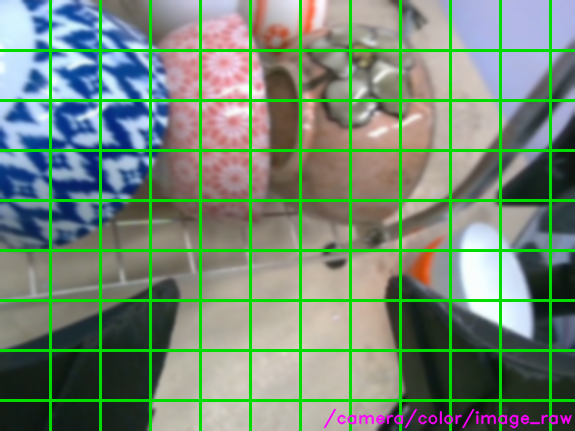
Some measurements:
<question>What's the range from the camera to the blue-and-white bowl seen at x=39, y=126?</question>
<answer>It's about 13.3 cm away.</answer>
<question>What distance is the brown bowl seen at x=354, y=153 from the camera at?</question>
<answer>It's roughly 19.8 cm from the lens.</answer>
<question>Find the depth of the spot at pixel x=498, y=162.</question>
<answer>Approximately 21.1 cm.</answer>
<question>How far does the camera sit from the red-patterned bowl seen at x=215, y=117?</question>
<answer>16.6 cm.</answer>
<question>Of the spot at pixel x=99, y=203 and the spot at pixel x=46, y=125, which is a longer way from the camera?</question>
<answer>The spot at pixel x=99, y=203 is farther.</answer>
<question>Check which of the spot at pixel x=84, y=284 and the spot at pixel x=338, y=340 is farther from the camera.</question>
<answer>The spot at pixel x=338, y=340 sits farther back.</answer>
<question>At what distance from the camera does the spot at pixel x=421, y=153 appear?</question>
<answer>Estimated at 20.6 cm.</answer>
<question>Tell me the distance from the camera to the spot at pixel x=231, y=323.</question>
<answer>27.8 cm or so.</answer>
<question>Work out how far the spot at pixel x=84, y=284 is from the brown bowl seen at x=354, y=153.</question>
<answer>Approximately 17.7 cm.</answer>
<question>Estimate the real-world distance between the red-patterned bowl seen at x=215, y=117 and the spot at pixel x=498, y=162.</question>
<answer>About 15.7 cm.</answer>
